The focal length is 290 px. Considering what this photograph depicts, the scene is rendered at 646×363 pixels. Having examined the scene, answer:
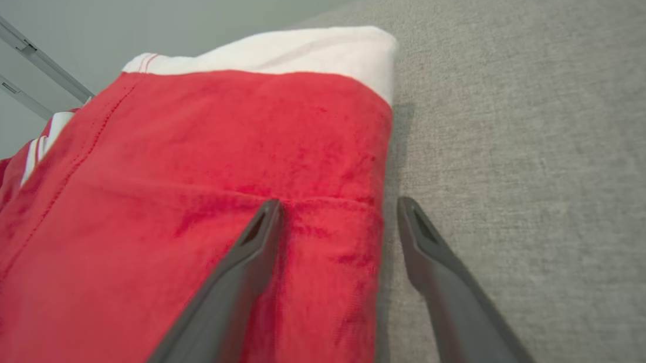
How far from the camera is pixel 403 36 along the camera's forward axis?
0.614ft

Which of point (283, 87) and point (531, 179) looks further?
point (283, 87)

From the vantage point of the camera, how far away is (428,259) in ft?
0.249

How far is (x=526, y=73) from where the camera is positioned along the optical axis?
12.5 cm

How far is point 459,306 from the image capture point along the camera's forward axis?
0.216 feet

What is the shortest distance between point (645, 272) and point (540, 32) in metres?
0.118

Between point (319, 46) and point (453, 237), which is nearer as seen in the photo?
point (453, 237)

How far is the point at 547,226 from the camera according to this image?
0.290 feet

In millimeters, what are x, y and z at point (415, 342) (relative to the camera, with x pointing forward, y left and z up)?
(88, -28, -50)

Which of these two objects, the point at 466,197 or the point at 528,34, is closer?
the point at 466,197

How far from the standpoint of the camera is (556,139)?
0.102m

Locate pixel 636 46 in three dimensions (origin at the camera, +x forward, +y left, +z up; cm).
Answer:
(10.9, -12.7, 5.5)

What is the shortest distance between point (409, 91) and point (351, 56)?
46 millimetres

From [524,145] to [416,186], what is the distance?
42 mm

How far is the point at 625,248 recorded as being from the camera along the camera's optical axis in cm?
7.6

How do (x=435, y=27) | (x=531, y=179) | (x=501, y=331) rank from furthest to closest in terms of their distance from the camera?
(x=435, y=27) > (x=531, y=179) > (x=501, y=331)

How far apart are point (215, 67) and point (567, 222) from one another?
6.01 inches

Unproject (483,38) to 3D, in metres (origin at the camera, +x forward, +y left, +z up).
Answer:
(0.151, -0.085, 0.076)

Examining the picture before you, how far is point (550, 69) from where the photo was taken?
0.396ft

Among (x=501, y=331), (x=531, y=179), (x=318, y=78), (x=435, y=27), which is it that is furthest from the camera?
(x=435, y=27)

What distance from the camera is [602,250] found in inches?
3.10

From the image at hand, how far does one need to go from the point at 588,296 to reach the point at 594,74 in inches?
3.51

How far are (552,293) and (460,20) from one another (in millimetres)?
159
